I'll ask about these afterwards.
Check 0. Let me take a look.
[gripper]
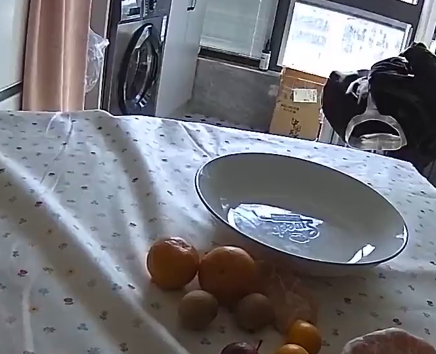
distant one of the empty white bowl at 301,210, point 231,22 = Point 231,22.
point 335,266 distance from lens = 37 centimetres.
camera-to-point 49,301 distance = 32 centimetres.
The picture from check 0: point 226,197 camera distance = 48 centimetres.
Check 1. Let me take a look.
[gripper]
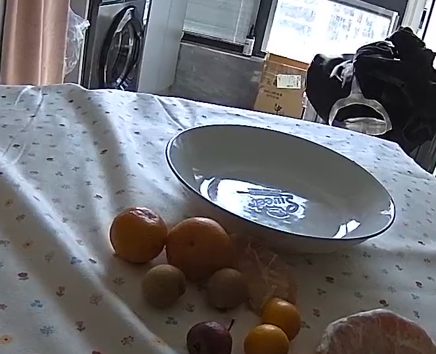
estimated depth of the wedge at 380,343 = 29 centimetres.
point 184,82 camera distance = 309 centimetres.
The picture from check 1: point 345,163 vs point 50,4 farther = Point 50,4.
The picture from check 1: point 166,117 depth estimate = 61 centimetres.
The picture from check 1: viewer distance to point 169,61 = 285 centimetres.
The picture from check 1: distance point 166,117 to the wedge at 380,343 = 40 centimetres.
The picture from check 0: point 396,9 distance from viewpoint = 273 centimetres.
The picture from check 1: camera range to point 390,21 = 278 centimetres.
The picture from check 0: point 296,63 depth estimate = 306 centimetres.
